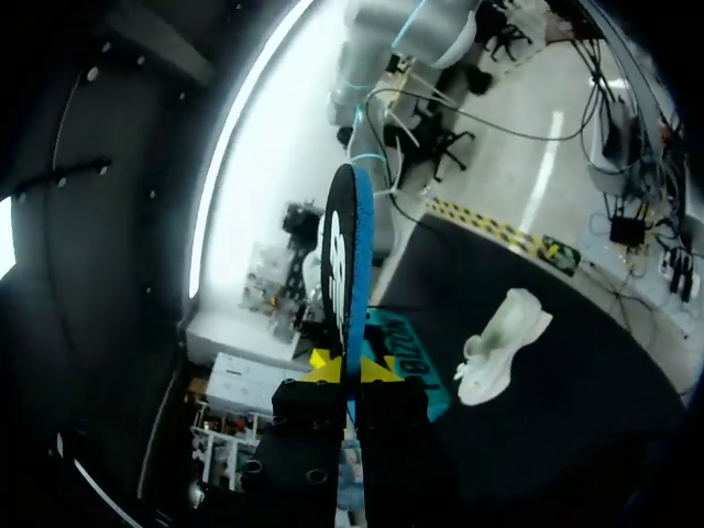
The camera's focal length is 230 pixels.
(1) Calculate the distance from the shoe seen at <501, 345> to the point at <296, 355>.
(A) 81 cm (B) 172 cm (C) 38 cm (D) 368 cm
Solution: D
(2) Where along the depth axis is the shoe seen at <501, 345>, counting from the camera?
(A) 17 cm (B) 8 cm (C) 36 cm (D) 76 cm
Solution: C
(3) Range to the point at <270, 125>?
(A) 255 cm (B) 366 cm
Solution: A
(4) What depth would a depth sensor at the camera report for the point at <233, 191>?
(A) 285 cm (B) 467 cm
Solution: A
